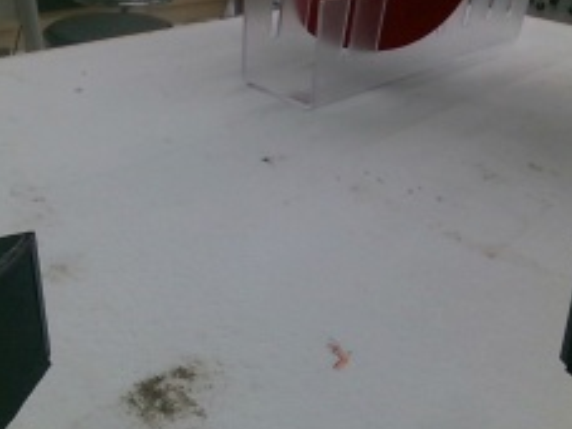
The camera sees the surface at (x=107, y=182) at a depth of 26.1 centimeters.
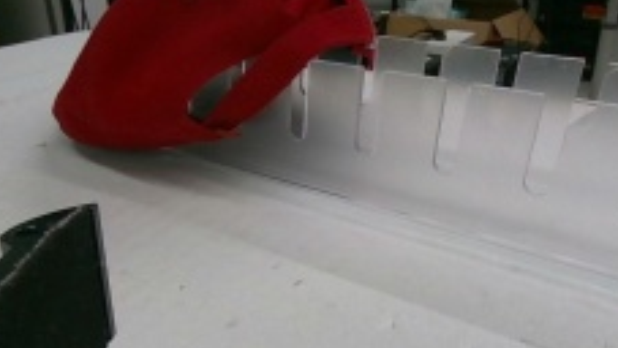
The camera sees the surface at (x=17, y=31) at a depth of 219.0 centimeters.
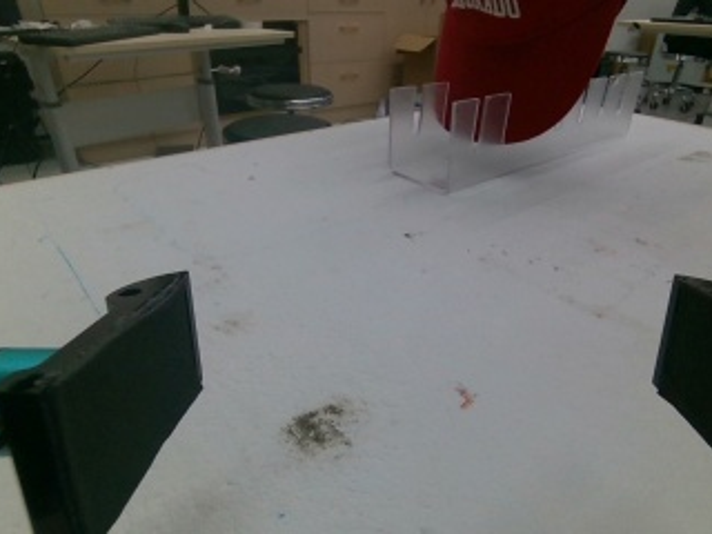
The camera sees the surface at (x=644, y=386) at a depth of 18.6 centimeters.
